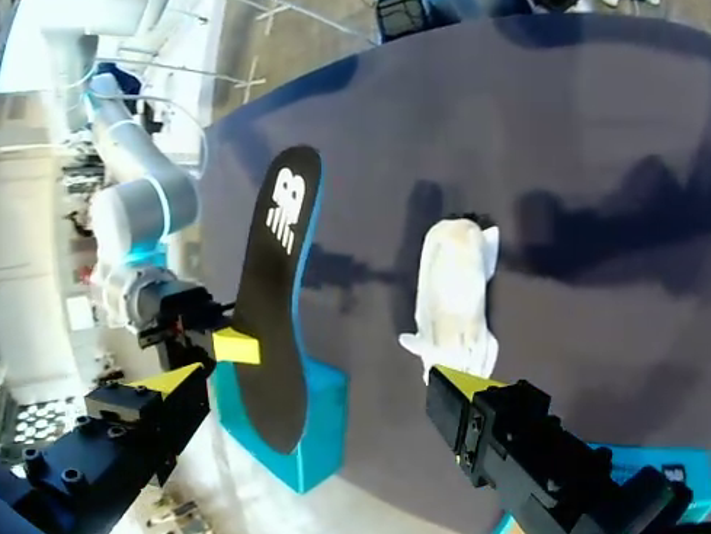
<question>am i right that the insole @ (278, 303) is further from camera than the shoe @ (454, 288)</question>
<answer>no</answer>
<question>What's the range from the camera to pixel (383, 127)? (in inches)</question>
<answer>19.5 in</answer>
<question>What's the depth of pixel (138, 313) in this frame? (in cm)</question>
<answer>29.8 cm</answer>
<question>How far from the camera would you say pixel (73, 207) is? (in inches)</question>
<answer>177.0 in</answer>
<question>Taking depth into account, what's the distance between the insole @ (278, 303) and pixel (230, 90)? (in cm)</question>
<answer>257.9 cm</answer>
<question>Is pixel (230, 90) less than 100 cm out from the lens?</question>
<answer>no</answer>
